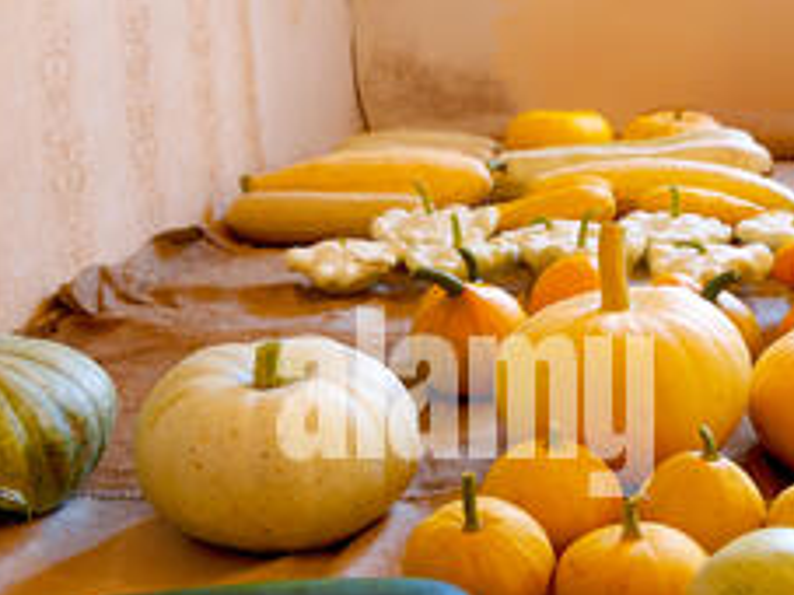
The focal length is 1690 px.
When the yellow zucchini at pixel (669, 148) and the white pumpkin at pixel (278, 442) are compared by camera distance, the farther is the yellow zucchini.
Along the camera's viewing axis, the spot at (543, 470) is 1.15 m out.
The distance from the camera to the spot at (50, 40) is 1.76 m.
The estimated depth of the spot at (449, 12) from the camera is 3.41 m.
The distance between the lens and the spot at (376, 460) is 1.21 m.
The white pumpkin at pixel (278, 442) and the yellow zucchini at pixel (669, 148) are 1.44 m apart.
